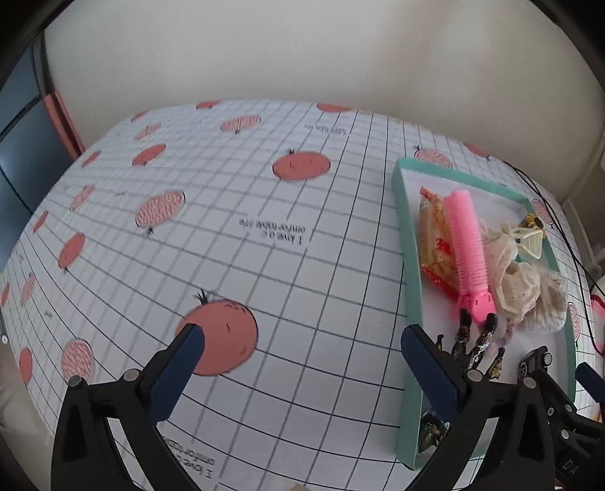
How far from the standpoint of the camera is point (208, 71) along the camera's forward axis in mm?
409

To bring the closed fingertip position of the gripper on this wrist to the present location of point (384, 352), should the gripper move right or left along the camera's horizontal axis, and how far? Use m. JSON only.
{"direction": "right", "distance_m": 0.064}

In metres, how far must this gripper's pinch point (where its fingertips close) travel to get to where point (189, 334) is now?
0.063

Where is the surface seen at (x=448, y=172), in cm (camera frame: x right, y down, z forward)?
(18.3, -10.9, 23.3)

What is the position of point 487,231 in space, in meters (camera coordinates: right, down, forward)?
(0.173, -0.027, 0.164)

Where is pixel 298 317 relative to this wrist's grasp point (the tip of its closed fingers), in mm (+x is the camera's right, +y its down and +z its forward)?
(-2, 10, 47)

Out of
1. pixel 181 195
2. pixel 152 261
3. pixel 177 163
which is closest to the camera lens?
pixel 152 261

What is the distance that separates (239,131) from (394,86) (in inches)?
12.55

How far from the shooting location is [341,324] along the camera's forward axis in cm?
17.4

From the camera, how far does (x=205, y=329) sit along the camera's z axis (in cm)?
17.2

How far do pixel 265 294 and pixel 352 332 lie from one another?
76 millimetres

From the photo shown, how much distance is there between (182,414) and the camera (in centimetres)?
13.3

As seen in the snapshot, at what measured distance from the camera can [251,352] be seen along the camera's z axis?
0.535ft

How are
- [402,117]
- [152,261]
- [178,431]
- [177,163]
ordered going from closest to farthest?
1. [178,431]
2. [152,261]
3. [177,163]
4. [402,117]

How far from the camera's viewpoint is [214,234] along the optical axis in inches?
8.74

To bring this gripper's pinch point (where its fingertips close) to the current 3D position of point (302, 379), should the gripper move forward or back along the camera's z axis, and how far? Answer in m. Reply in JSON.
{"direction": "forward", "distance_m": 0.022}

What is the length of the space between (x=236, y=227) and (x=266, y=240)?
3.6 cm

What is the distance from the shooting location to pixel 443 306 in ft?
0.561

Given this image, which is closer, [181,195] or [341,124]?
[181,195]

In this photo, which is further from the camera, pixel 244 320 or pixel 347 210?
pixel 347 210

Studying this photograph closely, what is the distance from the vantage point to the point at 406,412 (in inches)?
4.99

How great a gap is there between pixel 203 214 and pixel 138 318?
0.425ft

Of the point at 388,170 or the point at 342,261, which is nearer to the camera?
the point at 342,261

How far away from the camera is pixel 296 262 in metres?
0.203

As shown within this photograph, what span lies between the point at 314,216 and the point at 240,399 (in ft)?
0.584

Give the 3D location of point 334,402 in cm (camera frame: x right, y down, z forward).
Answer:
(2.4, 10.2, 14.2)

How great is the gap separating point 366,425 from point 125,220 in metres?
0.346
